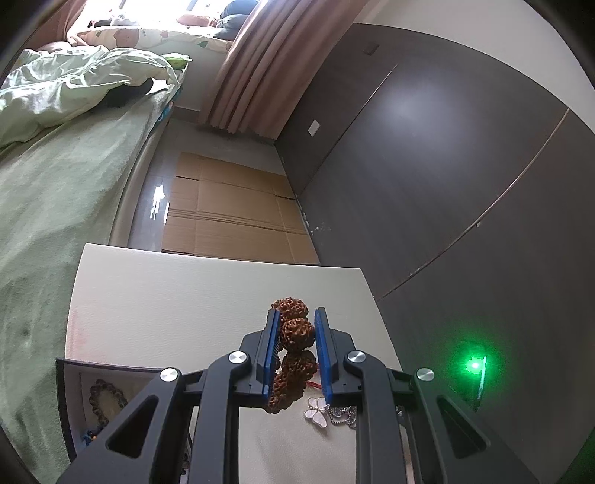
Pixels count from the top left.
* **the white table at (167, 298) distance from viewpoint (mm):** 219
* **distance from the white table at (167, 298) to the dark wardrobe at (428, 168) (mm):** 790
* **depth to the white butterfly pendant at (316, 410) (mm):** 219
* **point (416, 104) camera distance (mm):** 650
* **viewer distance to the dark wardrobe at (428, 168) (mm):** 637
* **measured depth of point (176, 114) (mm):** 1211
